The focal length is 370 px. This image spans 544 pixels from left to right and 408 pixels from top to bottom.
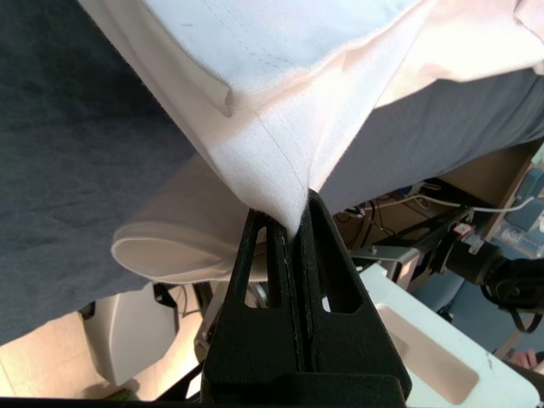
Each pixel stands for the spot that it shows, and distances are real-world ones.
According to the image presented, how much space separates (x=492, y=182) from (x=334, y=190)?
1136 mm

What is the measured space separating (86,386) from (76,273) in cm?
118.6

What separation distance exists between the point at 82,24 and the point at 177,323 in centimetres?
80.1

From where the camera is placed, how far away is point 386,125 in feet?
1.010

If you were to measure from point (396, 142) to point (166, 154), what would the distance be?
0.232 metres

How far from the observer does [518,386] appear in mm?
417

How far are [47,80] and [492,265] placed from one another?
0.716 meters

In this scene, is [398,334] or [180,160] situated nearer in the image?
[180,160]

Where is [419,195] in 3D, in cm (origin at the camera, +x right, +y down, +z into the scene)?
(54.3, -3.1, 140.4)

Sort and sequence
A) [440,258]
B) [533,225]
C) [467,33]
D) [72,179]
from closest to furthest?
[72,179] < [467,33] < [440,258] < [533,225]

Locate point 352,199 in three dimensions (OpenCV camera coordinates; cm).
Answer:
(7.9, -0.4, 37.3)

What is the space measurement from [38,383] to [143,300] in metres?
0.553

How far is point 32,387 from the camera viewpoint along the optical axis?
37.78 inches

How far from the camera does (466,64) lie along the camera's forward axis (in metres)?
0.304

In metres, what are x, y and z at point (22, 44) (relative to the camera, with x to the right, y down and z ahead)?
(-0.079, -0.050, 0.113)

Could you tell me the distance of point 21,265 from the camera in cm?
15.2

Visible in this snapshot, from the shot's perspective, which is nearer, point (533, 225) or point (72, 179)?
point (72, 179)

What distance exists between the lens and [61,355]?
97.1 centimetres

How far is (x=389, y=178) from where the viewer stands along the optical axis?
38.1 cm

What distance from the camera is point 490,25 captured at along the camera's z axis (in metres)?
0.300

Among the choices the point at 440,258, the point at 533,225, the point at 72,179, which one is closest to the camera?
the point at 72,179

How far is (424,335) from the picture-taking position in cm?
47.1

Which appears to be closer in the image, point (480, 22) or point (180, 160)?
point (180, 160)
